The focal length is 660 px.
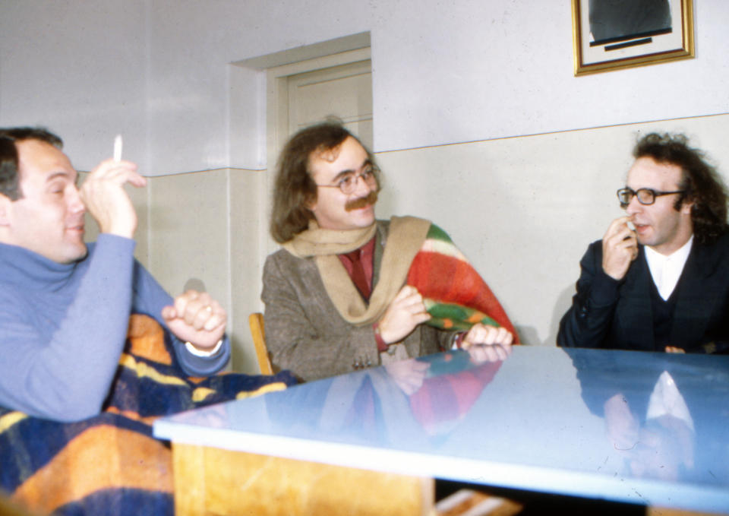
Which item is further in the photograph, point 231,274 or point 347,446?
point 231,274

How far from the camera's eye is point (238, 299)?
3.41 m

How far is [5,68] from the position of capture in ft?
9.23

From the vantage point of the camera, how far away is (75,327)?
96cm

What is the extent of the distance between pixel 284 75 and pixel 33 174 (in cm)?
248

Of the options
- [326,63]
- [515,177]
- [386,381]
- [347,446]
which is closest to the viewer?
[347,446]

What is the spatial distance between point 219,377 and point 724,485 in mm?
906

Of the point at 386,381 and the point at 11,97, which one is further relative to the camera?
the point at 11,97

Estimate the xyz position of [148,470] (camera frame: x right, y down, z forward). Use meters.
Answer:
(-0.31, 0.30, 0.94)

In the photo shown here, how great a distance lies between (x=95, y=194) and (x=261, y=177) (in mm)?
2431

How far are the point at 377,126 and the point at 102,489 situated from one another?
7.30ft

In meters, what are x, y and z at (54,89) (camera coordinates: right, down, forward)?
(-1.41, -0.77, 2.99)

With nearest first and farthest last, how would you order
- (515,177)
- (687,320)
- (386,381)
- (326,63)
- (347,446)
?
(347,446), (386,381), (687,320), (515,177), (326,63)

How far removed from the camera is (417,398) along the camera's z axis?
0.92 m

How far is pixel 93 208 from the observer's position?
1.10 metres

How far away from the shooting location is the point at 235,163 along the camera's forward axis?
3395 millimetres

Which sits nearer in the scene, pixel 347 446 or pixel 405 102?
pixel 347 446

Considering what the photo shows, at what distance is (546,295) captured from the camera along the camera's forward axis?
251cm

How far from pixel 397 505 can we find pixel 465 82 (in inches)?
88.8

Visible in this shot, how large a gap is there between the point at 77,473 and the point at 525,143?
6.73ft

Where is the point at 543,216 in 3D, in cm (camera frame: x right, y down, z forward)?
(68, -16, 250)

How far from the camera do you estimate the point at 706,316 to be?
5.59 ft

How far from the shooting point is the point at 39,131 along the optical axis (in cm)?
125
